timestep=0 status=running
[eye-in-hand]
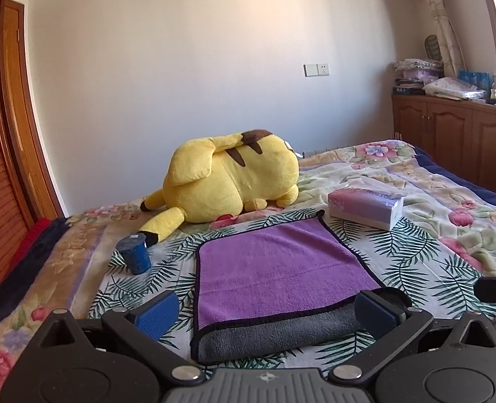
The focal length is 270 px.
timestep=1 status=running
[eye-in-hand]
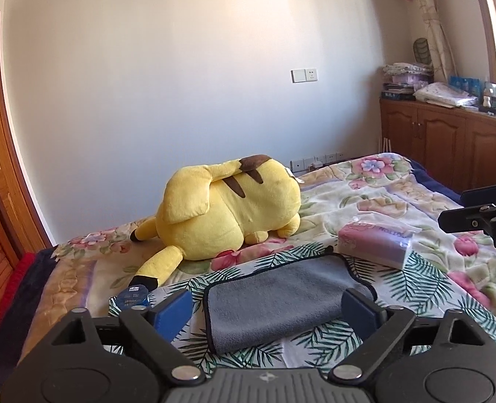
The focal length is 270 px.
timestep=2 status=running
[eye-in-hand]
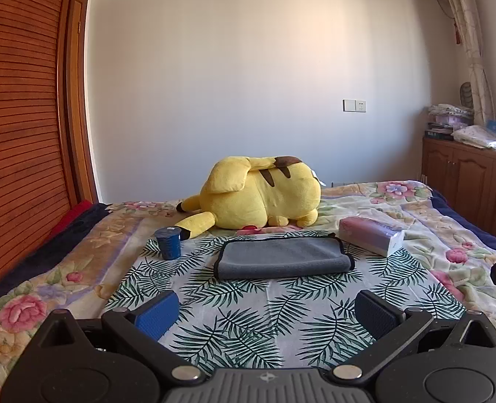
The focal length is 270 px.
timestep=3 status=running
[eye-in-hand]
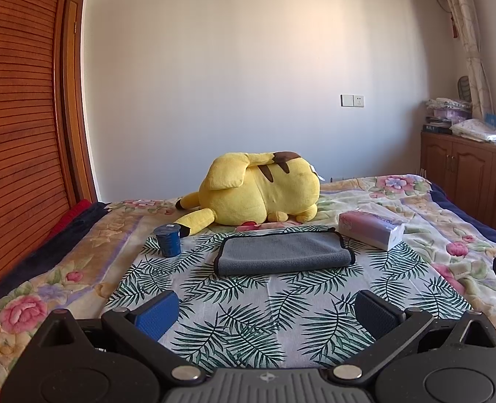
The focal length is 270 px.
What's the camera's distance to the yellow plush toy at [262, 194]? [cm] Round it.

85

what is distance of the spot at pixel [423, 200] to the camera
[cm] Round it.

94

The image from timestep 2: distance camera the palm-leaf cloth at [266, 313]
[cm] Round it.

44

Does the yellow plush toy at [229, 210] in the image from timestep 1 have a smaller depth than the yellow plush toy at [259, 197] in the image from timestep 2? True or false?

True.

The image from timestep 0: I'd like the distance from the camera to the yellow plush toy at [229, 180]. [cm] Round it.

73

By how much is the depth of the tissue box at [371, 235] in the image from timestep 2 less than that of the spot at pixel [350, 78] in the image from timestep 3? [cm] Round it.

108

